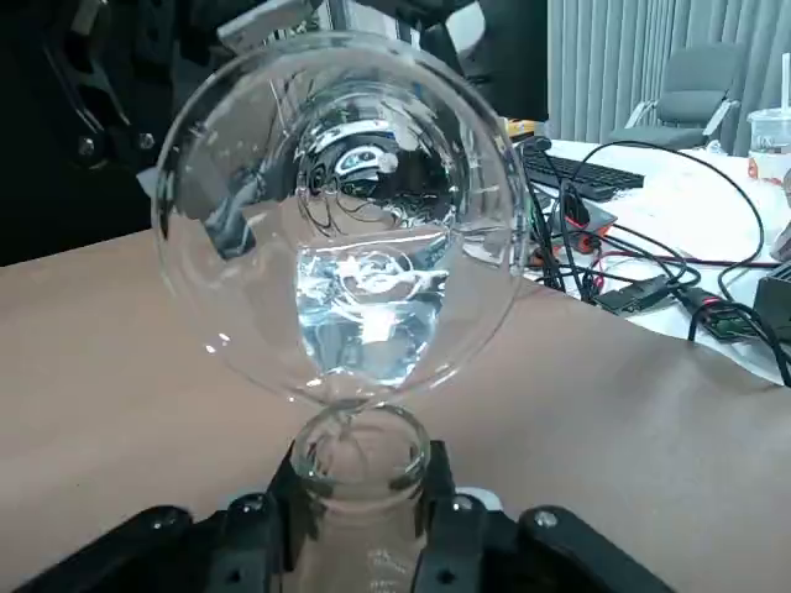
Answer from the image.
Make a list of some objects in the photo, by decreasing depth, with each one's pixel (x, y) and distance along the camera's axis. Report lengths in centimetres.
- gray office chair: [695, 99]; 300.2 cm
- black computer monitor: [508, 66]; 93.5 cm
- black keyboard: [593, 182]; 88.5 cm

